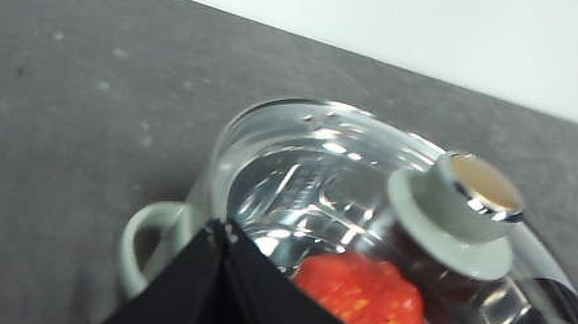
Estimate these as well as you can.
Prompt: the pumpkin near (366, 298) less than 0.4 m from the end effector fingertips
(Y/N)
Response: Y

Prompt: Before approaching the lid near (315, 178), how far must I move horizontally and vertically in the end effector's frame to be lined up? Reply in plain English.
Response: It's 0.062 m right and 0.099 m down.

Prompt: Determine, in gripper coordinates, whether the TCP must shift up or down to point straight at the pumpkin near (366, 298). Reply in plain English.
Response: The gripper should go down.

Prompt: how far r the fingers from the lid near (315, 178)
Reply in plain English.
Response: Roughly 0.261 m.

